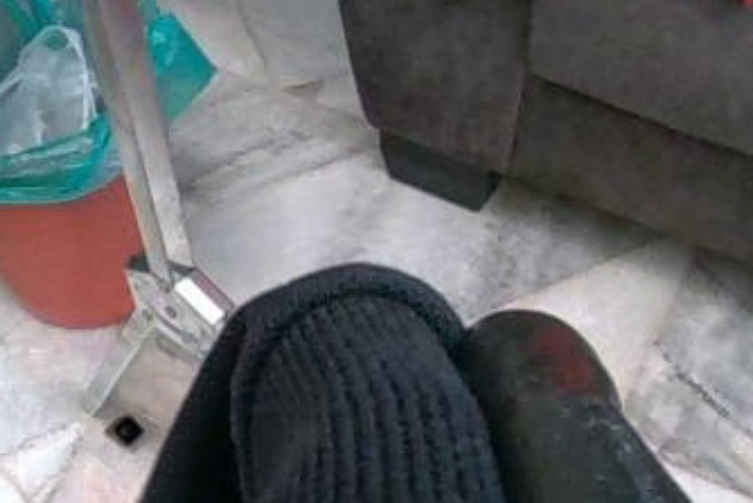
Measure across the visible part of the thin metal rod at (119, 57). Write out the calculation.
Actual span ≈ 2.6 cm
Endpoints: (95, 64), (148, 51)
Span in the image = √((148 − 95)² + (64 − 51)²) = 55 px
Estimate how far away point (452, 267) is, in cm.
100.3
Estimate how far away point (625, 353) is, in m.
0.921
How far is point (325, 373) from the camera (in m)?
0.074
